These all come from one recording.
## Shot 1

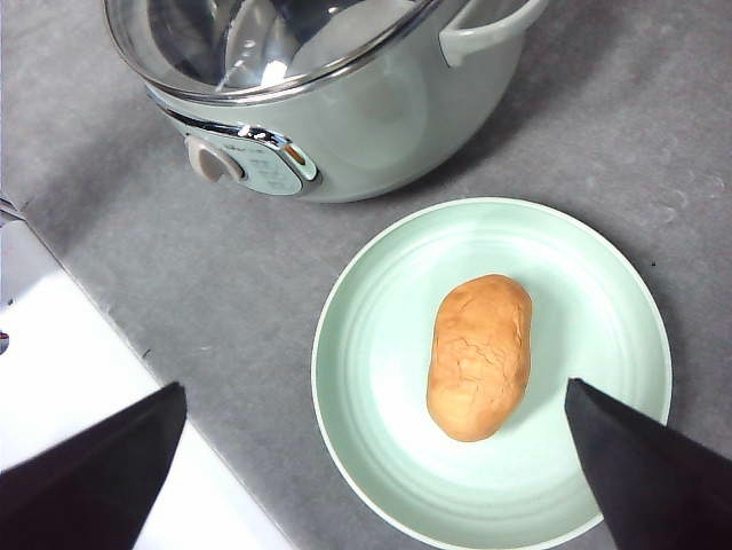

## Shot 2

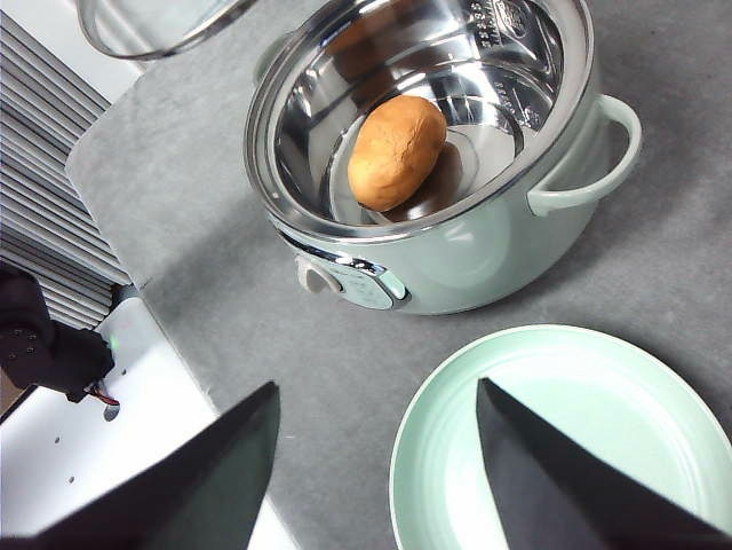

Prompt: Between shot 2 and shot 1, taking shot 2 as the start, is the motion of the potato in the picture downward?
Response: yes

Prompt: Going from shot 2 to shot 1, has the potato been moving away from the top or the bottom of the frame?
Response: the top

